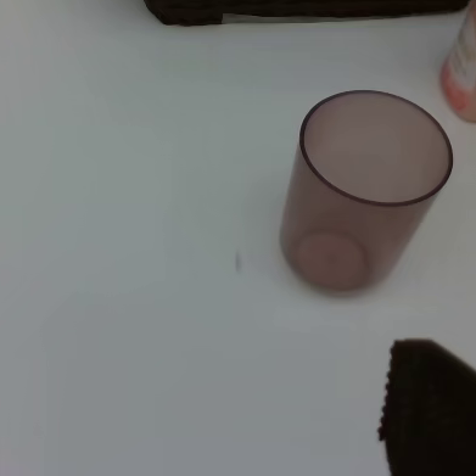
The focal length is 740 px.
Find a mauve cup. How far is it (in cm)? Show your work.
Position in the image: (371, 168)
Edge pixels: (347, 290), (387, 94)
Size in the image = √((387 − 347)² + (290 − 94)²) = 200 px
Physical size ≈ 10.4 cm
Depth = focal length × physical size / size in the image = 740 × 10.4 / 200 = 38.5 cm
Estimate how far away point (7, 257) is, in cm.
41.6
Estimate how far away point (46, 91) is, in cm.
49.0
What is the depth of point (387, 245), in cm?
35.2
